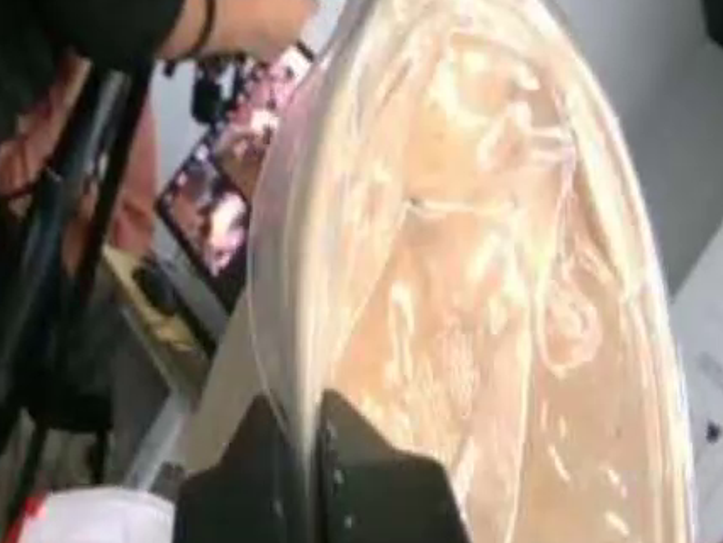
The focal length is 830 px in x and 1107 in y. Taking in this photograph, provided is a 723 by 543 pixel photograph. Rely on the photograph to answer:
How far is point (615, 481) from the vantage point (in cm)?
22.2

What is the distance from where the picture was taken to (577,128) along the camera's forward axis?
0.745ft

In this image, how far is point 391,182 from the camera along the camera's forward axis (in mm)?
189

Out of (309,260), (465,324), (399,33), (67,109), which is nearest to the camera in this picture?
(309,260)

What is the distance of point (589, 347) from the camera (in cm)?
22.4

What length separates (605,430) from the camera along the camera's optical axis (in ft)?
0.732

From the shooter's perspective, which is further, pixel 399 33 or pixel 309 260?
pixel 399 33

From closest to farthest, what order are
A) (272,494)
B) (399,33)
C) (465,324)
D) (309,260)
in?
(272,494) < (309,260) < (399,33) < (465,324)

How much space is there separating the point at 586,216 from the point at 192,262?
124.3 centimetres

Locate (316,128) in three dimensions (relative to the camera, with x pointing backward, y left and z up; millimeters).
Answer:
(-149, 8, 19)

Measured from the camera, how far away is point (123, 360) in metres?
1.590

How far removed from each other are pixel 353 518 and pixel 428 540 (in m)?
0.011

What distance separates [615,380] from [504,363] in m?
0.032

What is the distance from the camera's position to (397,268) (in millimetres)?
197

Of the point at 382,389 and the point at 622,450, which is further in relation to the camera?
the point at 622,450

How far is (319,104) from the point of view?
0.495 ft

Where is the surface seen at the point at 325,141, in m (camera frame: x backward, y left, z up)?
(-0.149, 0.007, 0.017)

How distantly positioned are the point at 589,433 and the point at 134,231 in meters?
1.356

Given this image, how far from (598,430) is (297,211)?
11.3 centimetres

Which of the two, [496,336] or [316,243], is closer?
[316,243]

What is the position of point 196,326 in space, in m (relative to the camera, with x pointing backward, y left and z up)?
(-1.416, 0.287, -0.071)

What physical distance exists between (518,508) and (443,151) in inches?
2.78

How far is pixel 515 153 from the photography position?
8.47 inches
